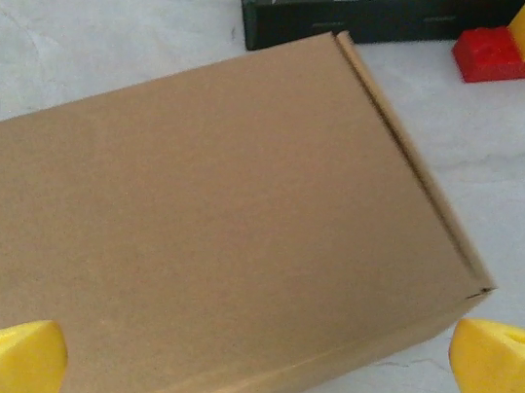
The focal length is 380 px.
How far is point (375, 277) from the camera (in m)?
0.160
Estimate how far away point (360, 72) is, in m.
0.208
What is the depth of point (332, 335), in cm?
15.1
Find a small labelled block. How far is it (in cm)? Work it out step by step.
Pixel: (486, 53)
Edges: (506, 27), (509, 79)
Apparent size = sqrt((509 - 506)**2 + (79 - 27)**2) = 52 px
Physical size ~ 3.5 cm
Depth = focal length * physical size / apparent size = 380 * 3.5 / 52 = 25.6 cm
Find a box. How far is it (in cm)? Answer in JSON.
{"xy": [293, 1], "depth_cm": 24.8}
